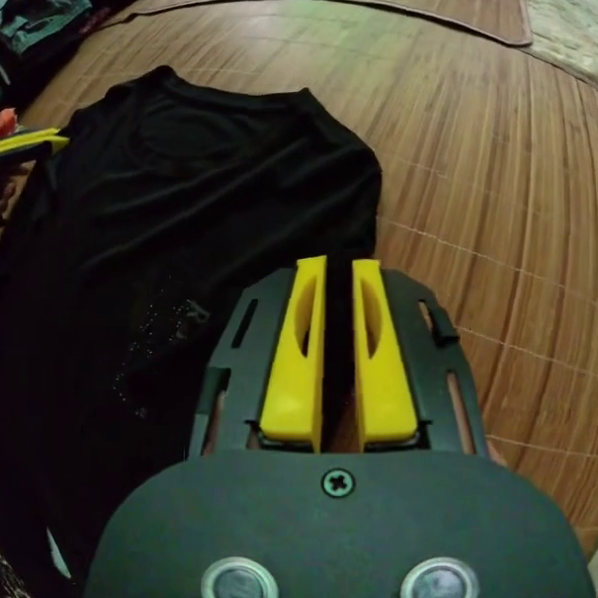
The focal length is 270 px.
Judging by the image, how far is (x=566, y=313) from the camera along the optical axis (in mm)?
158

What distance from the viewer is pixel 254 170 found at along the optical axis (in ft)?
0.73

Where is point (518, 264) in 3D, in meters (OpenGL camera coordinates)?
(0.178, 0.025, -0.176)

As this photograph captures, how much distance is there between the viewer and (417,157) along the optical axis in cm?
20.9

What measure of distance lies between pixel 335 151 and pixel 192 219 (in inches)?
5.48

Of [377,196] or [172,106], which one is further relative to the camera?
[172,106]

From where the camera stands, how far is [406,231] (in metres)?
0.20

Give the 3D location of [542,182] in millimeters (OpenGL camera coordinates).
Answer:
(231, 110, -179)

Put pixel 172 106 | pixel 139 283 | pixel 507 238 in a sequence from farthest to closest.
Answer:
1. pixel 172 106
2. pixel 139 283
3. pixel 507 238

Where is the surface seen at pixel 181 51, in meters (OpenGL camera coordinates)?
(-0.204, 0.371, -0.303)

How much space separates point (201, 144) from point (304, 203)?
0.14 metres

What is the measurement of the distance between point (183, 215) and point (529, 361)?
0.32m

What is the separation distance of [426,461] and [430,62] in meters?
0.38

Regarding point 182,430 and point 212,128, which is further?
point 212,128

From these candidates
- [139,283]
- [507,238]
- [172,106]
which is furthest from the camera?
[172,106]

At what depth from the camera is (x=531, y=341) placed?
0.538 feet

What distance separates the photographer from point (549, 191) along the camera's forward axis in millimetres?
176

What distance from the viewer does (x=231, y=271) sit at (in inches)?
8.31

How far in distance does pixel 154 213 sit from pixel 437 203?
10.20 inches

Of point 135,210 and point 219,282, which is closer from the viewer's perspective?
point 219,282

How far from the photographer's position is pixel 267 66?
0.852 feet

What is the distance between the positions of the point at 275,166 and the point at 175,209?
0.332 feet

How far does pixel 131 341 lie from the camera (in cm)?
21.7
